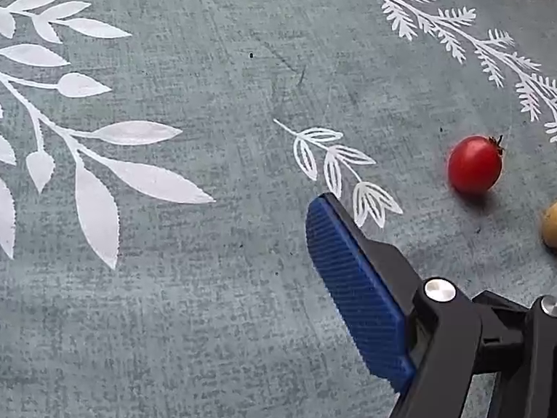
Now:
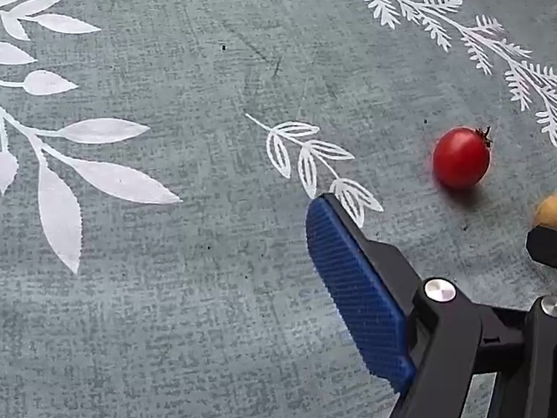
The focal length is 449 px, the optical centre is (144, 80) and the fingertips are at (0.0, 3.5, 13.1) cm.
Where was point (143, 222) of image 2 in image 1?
[178, 221]
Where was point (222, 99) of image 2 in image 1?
[251, 105]
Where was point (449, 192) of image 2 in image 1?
[462, 197]
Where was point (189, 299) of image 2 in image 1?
[223, 294]
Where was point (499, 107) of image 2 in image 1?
[510, 118]
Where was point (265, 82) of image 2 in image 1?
[291, 90]
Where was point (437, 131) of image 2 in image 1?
[452, 140]
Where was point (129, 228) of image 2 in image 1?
[164, 227]
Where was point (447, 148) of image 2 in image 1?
[462, 156]
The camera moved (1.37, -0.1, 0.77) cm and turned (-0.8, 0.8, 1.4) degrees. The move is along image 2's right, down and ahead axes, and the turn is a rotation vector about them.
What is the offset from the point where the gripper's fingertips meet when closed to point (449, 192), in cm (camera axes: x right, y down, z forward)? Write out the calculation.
Same point in image 1: (462, 197)
Lens distortion: too large to triangulate
Estimated depth: about 17.2 cm
Right of the camera: about 14.5 cm
Down from the camera: about 5.3 cm
From the fingertips = (right, down, depth) - fingertips = (14.5, 5.3, 17.2) - (0.0, 3.5, 13.1) = (14.5, 1.8, 4.1) cm
Would the fingertips close on that exact spot? no
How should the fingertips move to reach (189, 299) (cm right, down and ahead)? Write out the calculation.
Same point in image 1: (223, 294)
Lens distortion: too large to triangulate
Estimated depth: about 14.8 cm
Right of the camera: about 1.6 cm
Down from the camera: about 7.9 cm
From the fingertips = (right, down, depth) - fingertips = (1.6, 7.9, 14.8) - (0.0, 3.5, 13.1) = (1.6, 4.4, 1.7) cm
Would the fingertips close on that exact spot? no
